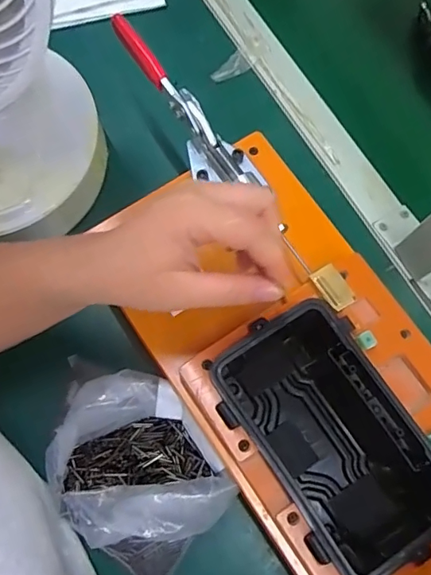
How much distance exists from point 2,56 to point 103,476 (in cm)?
31.5

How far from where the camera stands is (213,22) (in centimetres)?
55.3

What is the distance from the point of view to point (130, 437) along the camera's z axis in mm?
393

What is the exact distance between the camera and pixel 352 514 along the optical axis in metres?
0.370

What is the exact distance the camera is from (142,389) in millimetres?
380

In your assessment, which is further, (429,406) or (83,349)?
(83,349)

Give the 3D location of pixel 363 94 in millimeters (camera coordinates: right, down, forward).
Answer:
(203, -265, 707)

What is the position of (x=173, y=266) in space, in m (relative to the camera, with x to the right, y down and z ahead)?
(-0.024, -0.011, 0.274)

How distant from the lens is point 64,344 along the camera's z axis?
0.469m

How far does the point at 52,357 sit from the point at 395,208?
0.369 m

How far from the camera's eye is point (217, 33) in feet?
1.797

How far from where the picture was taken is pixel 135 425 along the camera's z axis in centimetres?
39.6

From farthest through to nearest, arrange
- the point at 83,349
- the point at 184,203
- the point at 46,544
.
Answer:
the point at 83,349 → the point at 46,544 → the point at 184,203

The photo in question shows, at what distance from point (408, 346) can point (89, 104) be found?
342 mm

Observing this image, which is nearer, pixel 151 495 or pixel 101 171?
pixel 151 495

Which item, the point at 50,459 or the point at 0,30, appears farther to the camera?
the point at 50,459

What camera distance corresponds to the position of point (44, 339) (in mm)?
465

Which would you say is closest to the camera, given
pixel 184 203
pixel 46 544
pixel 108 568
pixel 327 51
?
pixel 184 203

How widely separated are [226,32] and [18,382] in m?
0.429

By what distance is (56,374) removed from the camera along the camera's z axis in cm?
48.6

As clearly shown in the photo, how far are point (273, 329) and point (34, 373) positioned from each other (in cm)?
26.5

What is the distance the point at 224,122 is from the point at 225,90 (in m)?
0.032

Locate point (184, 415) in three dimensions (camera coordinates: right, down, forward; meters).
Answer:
(-0.026, 0.105, 0.389)
